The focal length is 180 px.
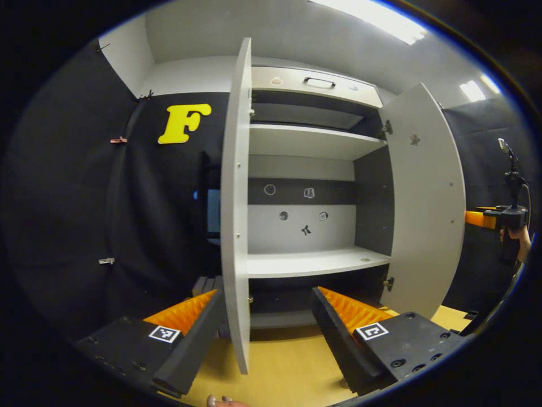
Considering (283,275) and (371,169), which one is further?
(371,169)

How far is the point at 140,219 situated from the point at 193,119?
678 millimetres

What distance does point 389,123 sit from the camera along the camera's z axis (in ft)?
1.57

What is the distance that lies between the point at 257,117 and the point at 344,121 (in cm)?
38.5

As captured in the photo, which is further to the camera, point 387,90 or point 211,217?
point 387,90

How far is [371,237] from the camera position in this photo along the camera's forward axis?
644 mm

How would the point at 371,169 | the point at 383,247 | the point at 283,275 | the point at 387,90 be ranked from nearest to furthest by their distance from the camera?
the point at 283,275, the point at 383,247, the point at 371,169, the point at 387,90

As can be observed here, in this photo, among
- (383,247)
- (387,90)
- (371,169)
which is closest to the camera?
(383,247)

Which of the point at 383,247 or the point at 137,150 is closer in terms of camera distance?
the point at 383,247

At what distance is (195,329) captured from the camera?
0.07 meters

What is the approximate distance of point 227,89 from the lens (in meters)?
0.93

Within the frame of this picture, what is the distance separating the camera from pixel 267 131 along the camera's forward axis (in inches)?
20.59

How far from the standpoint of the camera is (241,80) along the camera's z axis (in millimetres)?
190

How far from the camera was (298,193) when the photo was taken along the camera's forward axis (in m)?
0.76

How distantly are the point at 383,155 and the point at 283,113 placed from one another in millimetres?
441

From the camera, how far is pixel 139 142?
0.72 m

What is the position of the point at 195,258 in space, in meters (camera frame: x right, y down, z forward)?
(-0.382, 0.315, 0.824)

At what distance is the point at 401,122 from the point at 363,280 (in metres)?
0.70

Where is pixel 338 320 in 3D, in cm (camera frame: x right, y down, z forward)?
(4.3, 8.2, 8.4)

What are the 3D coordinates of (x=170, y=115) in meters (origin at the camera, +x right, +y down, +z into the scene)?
(-0.571, -0.580, 0.810)

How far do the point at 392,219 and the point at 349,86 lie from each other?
581 millimetres

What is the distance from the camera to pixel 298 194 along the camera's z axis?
29.71 inches

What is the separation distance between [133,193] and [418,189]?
1.15 meters
